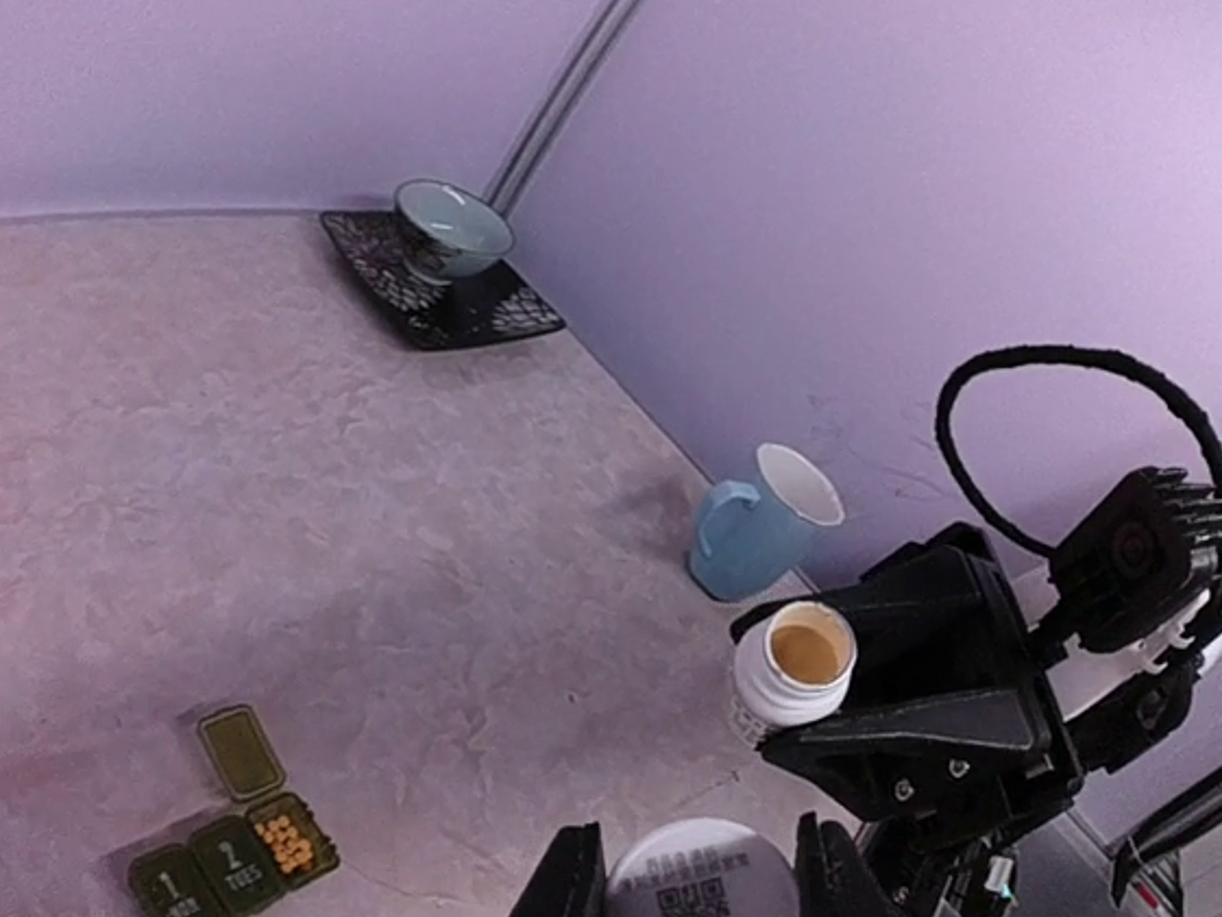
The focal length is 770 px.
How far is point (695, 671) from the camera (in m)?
0.53
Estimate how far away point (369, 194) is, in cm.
72.3
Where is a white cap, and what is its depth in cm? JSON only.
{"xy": [702, 894], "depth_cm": 8.1}
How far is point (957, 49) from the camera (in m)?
0.60
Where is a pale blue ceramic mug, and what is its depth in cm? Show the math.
Pixel: (756, 528)
Edges: (696, 581), (816, 467)
Size in the image = sqrt((816 - 696)^2 + (581 - 467)^2) = 166 px
True size: about 12.9 cm
Depth = focal length * true size / size in the image = 770 * 12.9 / 166 = 59.8 cm
